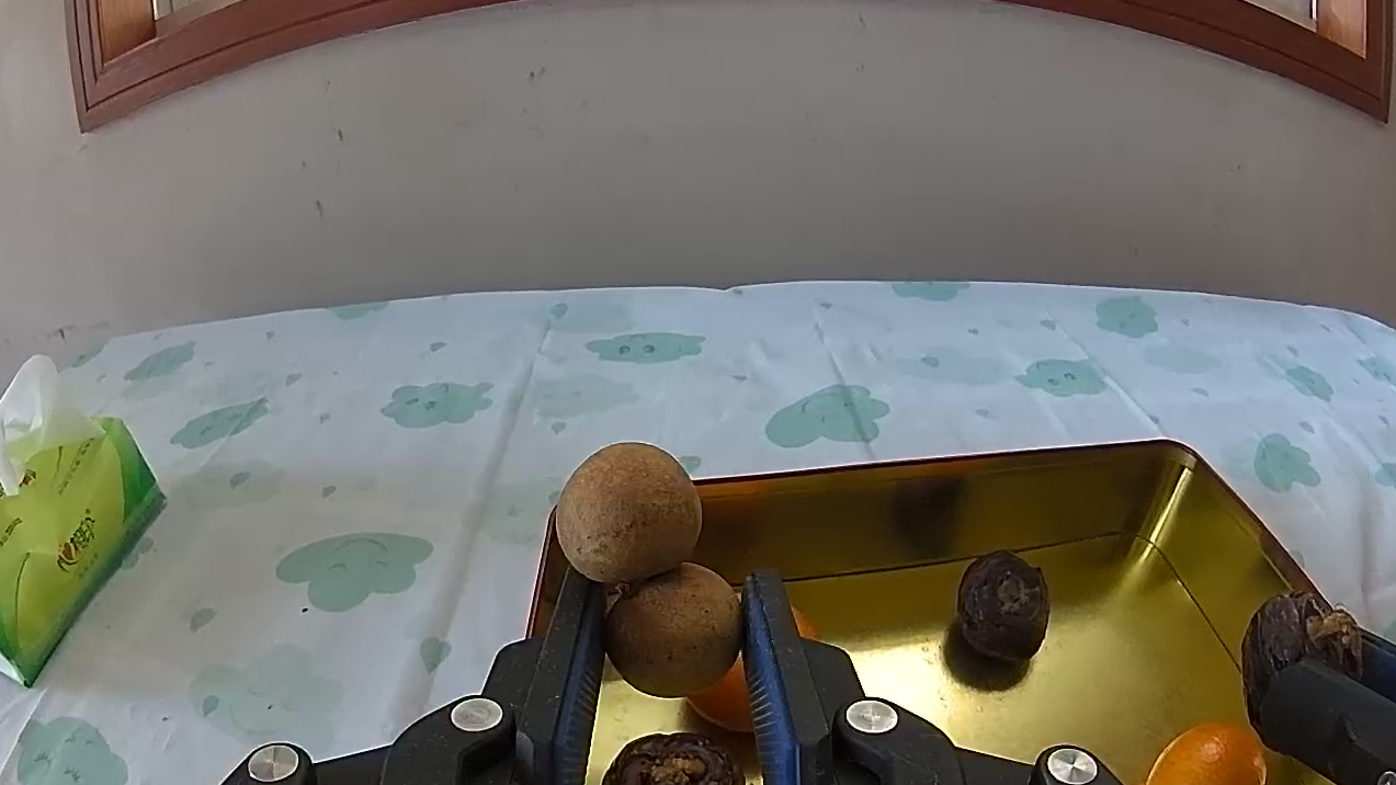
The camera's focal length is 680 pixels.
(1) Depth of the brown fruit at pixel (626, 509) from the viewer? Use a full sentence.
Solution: The scene depth at the brown fruit at pixel (626, 509) is 10.9 centimetres.
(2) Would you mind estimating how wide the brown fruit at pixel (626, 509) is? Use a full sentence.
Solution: The span of the brown fruit at pixel (626, 509) from edge to edge is 2.5 centimetres.
